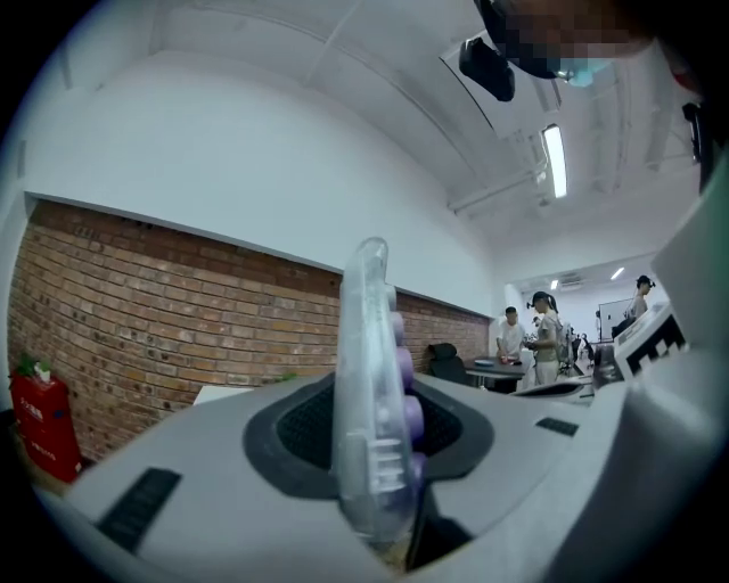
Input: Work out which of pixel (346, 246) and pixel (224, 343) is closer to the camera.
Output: pixel (224, 343)
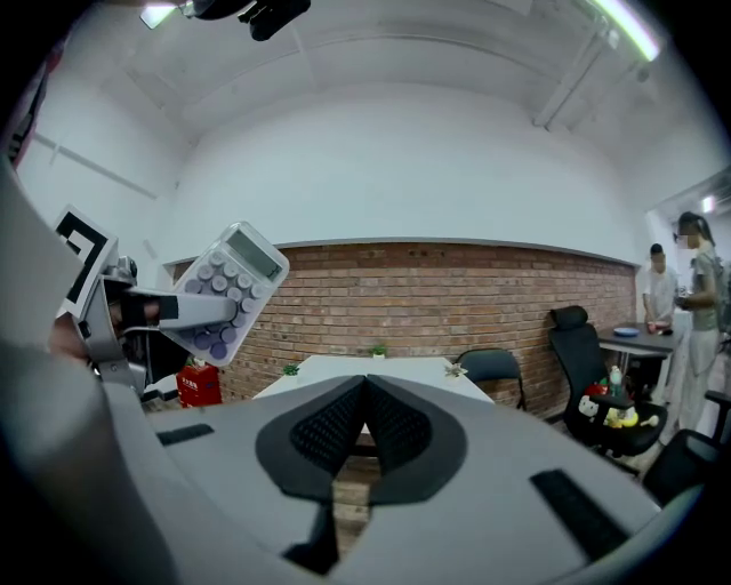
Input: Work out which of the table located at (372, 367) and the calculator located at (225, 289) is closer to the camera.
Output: calculator
